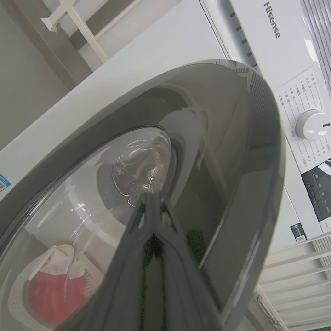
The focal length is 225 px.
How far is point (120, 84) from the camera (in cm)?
39.2
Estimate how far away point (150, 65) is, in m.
0.373
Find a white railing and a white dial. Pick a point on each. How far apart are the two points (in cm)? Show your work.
White railing: at (318, 262), depth ≈ 159.7 cm
White dial: at (311, 124), depth ≈ 39.2 cm
Offset across the image ≈ 123.6 cm
Depth offset = 159.7 − 39.2 = 120.5 cm
Distance = √(offset across the image² + depth offset²) = √(123.6² + 120.5²) = 172.6 cm
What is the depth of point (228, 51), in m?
0.361
